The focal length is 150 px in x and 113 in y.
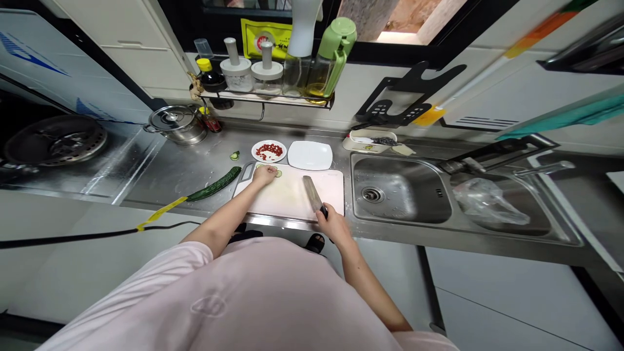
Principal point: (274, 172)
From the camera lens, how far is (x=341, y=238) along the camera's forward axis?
36.0 centimetres

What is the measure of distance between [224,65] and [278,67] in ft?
0.431

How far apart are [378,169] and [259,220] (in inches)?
28.19

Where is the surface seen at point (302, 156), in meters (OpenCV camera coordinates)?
(0.115, -0.086, 0.627)

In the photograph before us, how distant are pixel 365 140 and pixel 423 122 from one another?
179mm

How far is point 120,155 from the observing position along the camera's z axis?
2.168ft

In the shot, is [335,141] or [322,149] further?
[335,141]

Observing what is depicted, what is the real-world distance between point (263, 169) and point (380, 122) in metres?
0.442

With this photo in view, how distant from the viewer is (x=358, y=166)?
803 millimetres

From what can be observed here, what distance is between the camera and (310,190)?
0.510 meters

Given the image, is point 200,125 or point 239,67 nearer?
point 239,67

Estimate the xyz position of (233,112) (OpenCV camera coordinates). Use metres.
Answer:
(-0.167, -0.324, 0.635)

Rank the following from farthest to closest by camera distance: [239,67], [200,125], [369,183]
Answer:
[369,183] → [200,125] → [239,67]

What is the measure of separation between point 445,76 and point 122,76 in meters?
0.919

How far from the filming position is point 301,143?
643 millimetres

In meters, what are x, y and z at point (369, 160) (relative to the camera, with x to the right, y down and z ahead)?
(0.548, -0.090, 0.891)

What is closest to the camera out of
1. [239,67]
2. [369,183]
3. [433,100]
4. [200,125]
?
[239,67]

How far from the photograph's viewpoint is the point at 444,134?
2.035ft

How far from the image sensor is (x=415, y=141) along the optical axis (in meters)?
0.678

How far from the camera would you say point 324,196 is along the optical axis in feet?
1.844

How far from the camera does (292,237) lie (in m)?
1.232

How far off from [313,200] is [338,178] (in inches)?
7.08

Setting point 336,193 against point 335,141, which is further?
point 335,141
